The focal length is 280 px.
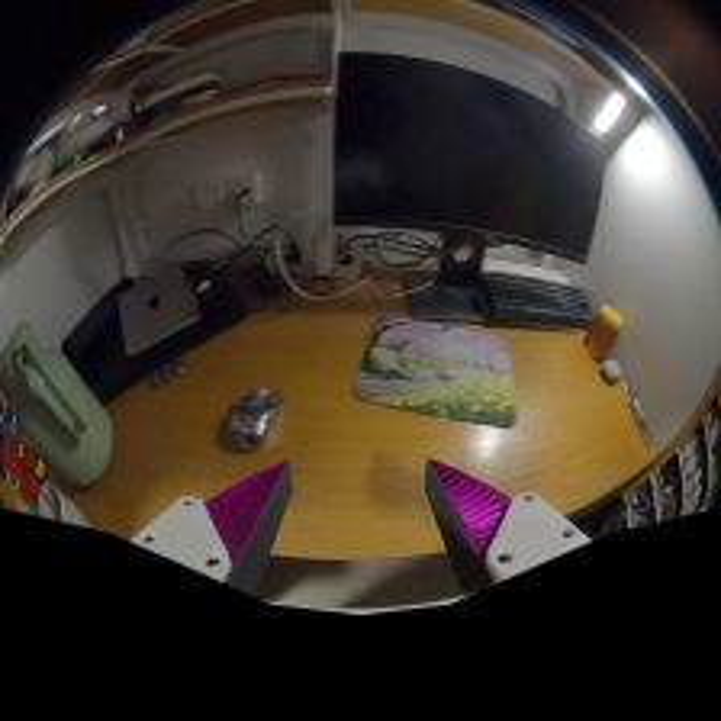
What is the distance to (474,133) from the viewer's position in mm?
307

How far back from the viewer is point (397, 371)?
17.82 inches

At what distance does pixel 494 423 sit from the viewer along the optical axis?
1.273 ft

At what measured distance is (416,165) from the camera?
359 millimetres

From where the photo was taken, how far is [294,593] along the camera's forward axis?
0.76 meters

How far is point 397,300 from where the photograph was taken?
0.59m

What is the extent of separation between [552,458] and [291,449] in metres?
0.39

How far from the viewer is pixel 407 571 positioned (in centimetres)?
85.4

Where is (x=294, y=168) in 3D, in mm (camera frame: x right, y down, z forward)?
(-160, -458, 550)

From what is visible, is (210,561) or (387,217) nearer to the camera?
(210,561)

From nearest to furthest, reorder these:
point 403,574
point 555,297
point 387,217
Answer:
1. point 387,217
2. point 555,297
3. point 403,574

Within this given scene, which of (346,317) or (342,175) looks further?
(346,317)

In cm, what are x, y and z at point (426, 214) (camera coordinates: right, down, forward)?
(10.9, -24.1, 41.5)

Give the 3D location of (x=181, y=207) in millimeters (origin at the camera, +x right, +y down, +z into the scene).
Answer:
(-501, -425, 578)

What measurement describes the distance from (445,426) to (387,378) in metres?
0.12

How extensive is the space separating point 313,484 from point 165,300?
1.602ft

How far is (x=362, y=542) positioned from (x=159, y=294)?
619mm

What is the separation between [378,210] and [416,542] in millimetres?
476

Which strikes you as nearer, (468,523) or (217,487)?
(468,523)

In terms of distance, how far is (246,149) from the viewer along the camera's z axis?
0.50 m

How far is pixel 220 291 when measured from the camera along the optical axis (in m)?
0.50

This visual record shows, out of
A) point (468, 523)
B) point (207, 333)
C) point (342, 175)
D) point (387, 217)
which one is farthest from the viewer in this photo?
point (207, 333)

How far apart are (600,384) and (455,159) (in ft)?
1.79
